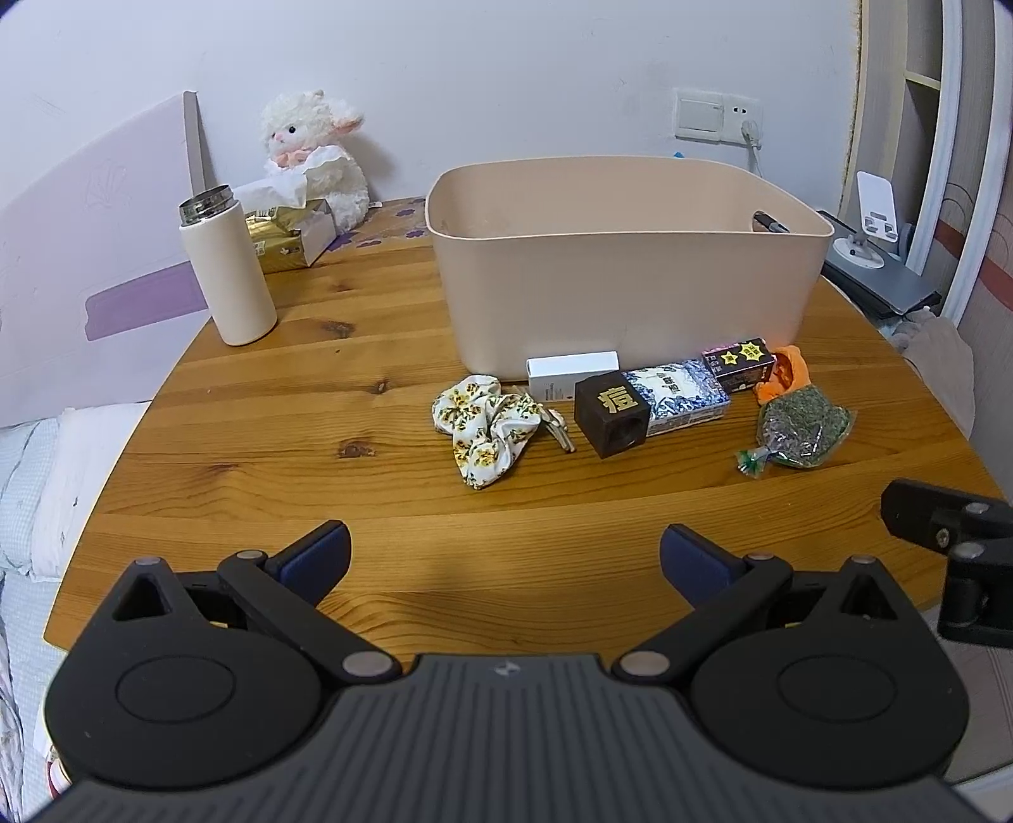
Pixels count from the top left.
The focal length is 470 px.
The physical width of the dark brown cube at (x=610, y=413) comes out to 4.3 cm.
The image puts the gold tissue box at (x=290, y=238) at a depth of 51.1 cm.
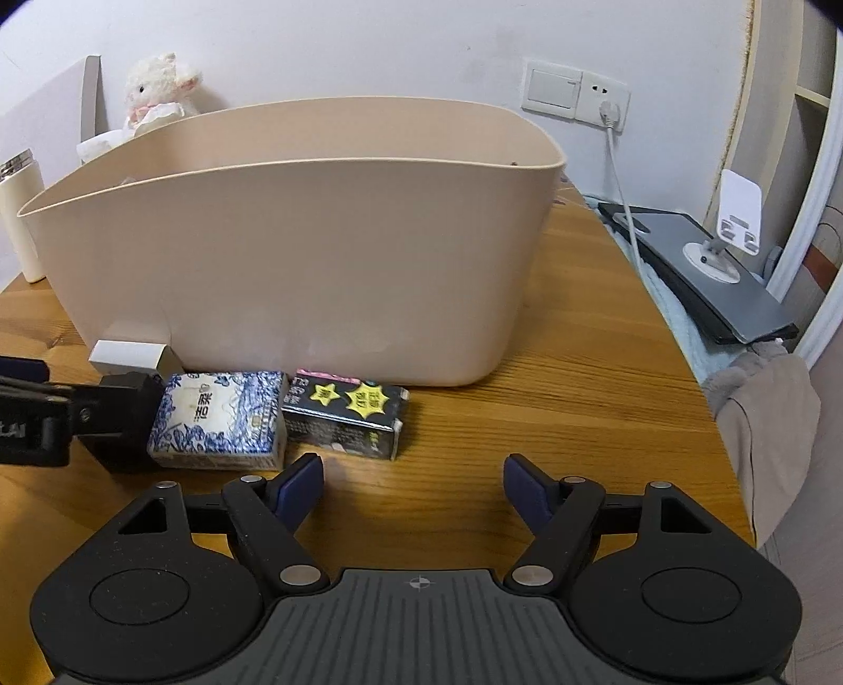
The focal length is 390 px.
The physical width of the small black carton at (x=332, y=412) comes out to 3.3 cm.
The image puts the beige bin at (x=352, y=236) at a depth of 12.5 cm.
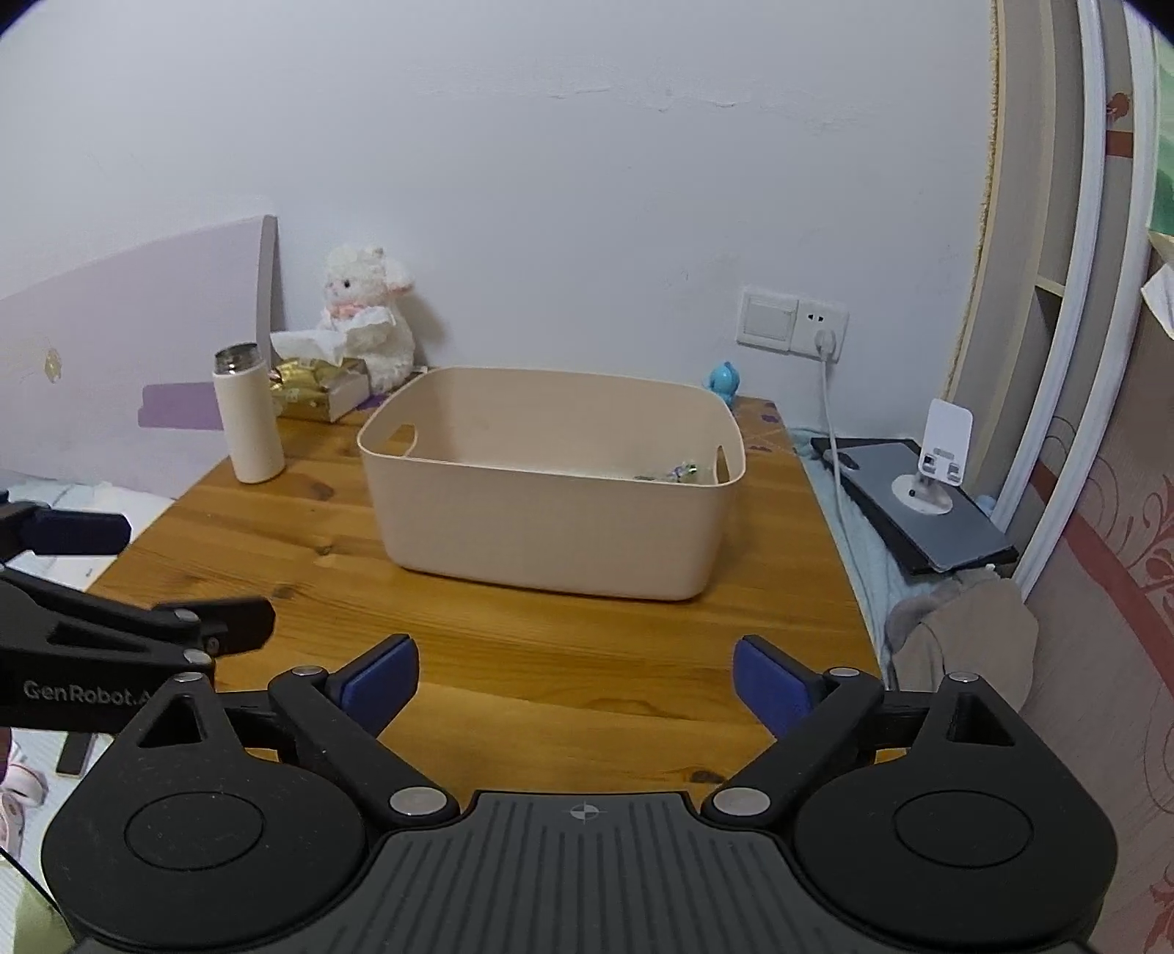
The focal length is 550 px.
The physical width of the beige bin at (x=515, y=485) comes out to 26.4 cm.
The image puts the beige bin at (x=515, y=485) at a depth of 36.4 cm.
